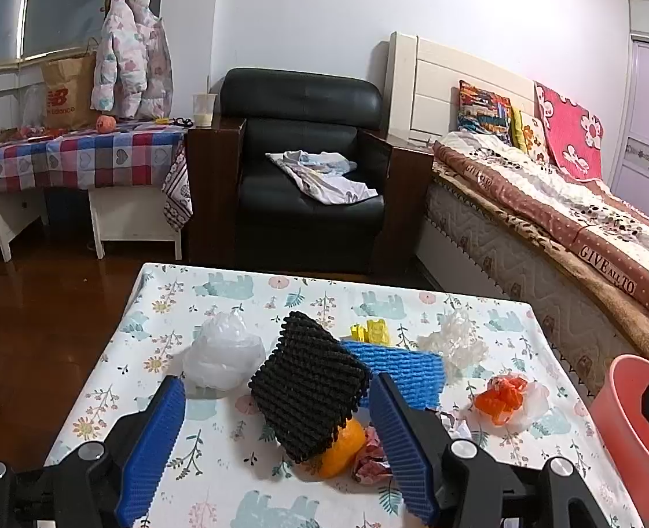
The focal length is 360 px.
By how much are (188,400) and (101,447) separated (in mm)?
216

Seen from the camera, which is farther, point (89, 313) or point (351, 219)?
point (351, 219)

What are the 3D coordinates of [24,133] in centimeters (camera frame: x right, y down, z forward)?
(-134.2, -64.9, 112.3)

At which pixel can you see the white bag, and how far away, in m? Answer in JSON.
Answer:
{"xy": [221, 352], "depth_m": 0.258}

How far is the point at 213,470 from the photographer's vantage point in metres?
0.21

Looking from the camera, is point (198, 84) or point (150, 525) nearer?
point (150, 525)

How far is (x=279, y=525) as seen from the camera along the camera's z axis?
0.18 m

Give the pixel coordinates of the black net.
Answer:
(308, 390)

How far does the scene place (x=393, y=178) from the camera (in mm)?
1297

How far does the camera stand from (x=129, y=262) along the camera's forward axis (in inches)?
52.22

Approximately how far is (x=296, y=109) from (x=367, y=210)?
0.69 m

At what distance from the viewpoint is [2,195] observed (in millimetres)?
1078

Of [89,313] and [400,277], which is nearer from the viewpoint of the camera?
[89,313]

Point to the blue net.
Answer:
(403, 370)

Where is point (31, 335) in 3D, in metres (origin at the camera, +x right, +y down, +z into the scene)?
(-0.952, 0.221, 0.860)

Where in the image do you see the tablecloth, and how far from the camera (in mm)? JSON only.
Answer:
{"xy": [224, 512], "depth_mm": 181}

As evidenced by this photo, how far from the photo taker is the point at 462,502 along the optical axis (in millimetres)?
57

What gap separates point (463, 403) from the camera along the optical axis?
0.30m

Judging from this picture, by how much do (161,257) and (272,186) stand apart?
55.7 cm

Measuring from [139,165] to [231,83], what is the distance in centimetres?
70.4

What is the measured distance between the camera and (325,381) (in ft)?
0.72
